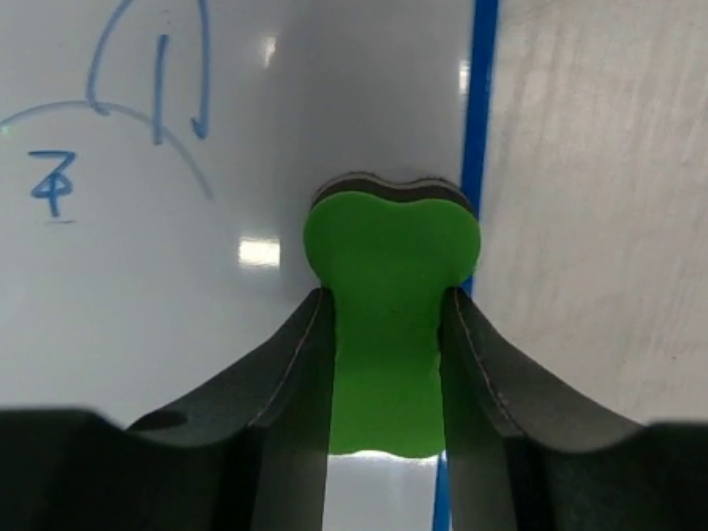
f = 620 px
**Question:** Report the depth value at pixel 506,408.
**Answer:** 7.9 cm.

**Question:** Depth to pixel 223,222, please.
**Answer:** 16.0 cm.

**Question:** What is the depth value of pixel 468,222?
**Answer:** 14.7 cm.

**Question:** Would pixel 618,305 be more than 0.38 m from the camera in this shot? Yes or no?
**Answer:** No.

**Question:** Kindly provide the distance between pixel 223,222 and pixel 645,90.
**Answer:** 11.0 cm.

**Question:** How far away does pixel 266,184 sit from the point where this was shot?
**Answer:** 15.6 cm.

